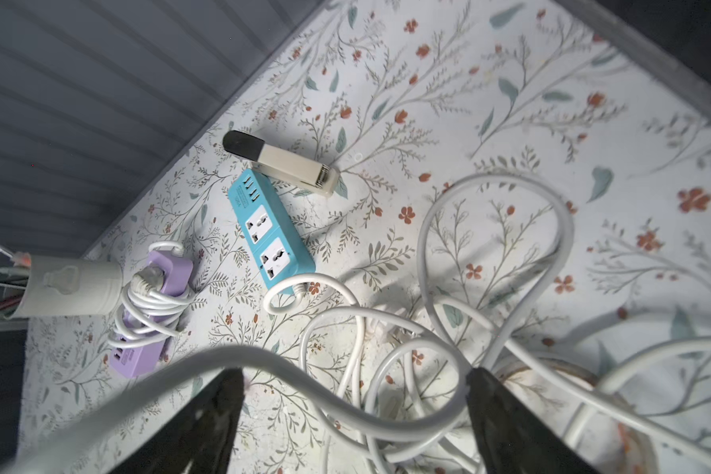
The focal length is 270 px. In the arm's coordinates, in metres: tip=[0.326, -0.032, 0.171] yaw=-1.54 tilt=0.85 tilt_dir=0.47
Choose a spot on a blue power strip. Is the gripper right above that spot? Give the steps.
Blue power strip: pixel (270, 231)
Going straight down, the gripper lands at: (440, 343)
Offset right in the image ≈ -0.176 m
Offset up in the image ≈ 0.106 m
Image right, in the arm's axes = (cos(yaw), sin(yaw)) = (cos(-1.54), sin(-1.54)) = (0.031, -1.000)
Image up, in the arm's axes = (-sin(yaw), cos(yaw)) = (1.000, 0.031)
Move = offset right × image right + offset up × image up = -0.176 × (0.031, -1.000) + 0.106 × (1.000, 0.031) = (0.101, 0.179) m
Target = tip + move = (0.326, -0.032) + (0.101, 0.179) = (0.427, 0.147) m
Distance to move = √(0.101² + 0.179²) = 0.206 m
Lined up (within 0.02 m)? 0.206 ≥ 0.02, so no
